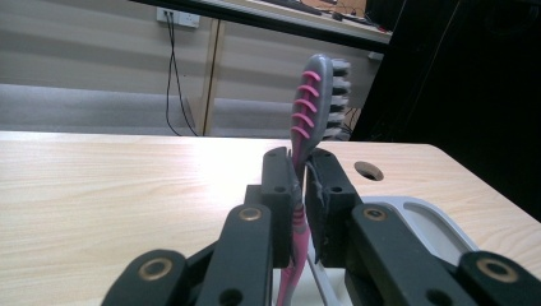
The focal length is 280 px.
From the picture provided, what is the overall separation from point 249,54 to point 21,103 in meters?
1.171

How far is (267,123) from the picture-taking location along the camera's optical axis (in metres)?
1.775

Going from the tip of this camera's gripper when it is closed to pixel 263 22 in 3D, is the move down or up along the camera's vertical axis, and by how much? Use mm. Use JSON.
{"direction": "up", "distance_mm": 463}

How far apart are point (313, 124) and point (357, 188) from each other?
1.089ft

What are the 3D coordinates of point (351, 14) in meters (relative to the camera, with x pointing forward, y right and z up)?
(1.928, 0.565, 0.971)

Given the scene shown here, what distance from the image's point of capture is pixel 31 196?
0.838 feet

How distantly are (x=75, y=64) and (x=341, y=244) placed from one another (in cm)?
141.4

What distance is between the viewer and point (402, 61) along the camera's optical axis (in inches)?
51.28

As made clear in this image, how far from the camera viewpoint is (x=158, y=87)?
1337 mm

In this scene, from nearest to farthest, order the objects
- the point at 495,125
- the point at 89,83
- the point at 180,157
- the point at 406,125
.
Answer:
1. the point at 180,157
2. the point at 495,125
3. the point at 89,83
4. the point at 406,125

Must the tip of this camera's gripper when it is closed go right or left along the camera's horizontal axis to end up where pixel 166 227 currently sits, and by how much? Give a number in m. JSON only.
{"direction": "left", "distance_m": 0.109}

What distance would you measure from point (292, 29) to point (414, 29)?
63.7 cm

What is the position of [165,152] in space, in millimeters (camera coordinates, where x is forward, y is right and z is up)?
(358, -137, 1)

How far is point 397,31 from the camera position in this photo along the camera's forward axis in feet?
4.126

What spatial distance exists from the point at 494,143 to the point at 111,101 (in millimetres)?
1844

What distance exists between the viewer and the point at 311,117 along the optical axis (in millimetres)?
94

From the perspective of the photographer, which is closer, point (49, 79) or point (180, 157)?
point (180, 157)

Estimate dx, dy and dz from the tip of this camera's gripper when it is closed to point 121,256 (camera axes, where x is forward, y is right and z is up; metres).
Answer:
(0.117, -0.134, -0.079)

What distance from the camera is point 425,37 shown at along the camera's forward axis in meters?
1.289

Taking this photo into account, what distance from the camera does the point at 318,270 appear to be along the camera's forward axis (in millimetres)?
120

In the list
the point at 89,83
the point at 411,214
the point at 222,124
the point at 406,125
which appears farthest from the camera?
the point at 222,124

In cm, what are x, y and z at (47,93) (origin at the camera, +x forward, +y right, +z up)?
(146.3, -118.8, 31.8)

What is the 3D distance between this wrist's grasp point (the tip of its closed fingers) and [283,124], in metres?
1.728

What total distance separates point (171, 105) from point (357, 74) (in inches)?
45.28

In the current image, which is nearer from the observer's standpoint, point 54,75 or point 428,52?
point 54,75

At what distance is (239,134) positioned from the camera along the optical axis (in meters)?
1.671

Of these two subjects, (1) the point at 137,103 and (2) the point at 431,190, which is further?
(1) the point at 137,103
